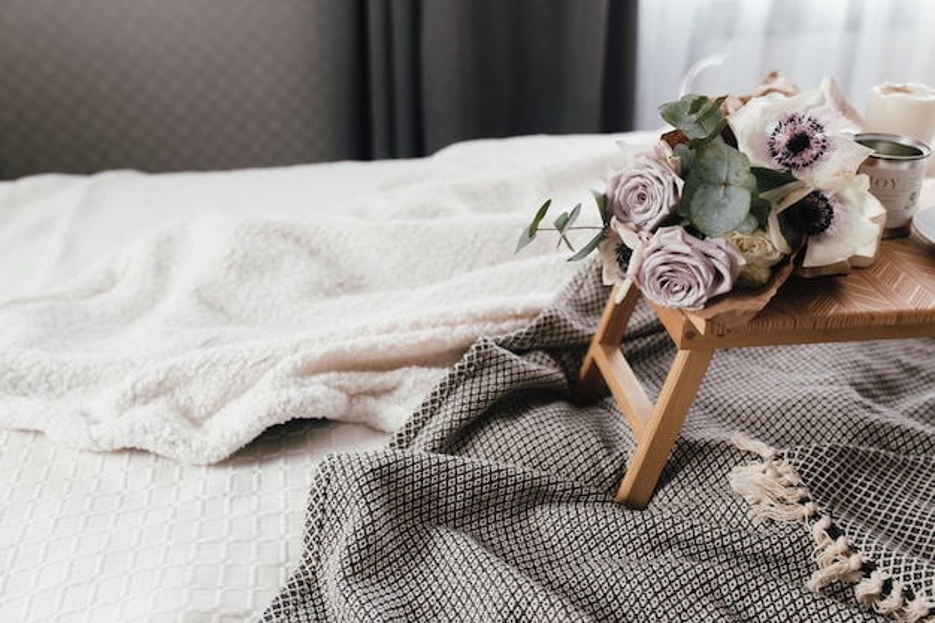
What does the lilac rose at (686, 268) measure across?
7.0 cm

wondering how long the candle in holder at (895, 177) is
7.5 cm

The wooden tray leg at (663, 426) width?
2.2 cm

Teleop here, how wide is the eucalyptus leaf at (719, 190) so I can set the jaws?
4.7 cm

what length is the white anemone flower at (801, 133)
9.7 cm

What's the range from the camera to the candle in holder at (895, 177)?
95.9 cm

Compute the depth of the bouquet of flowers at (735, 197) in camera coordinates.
83.4 cm

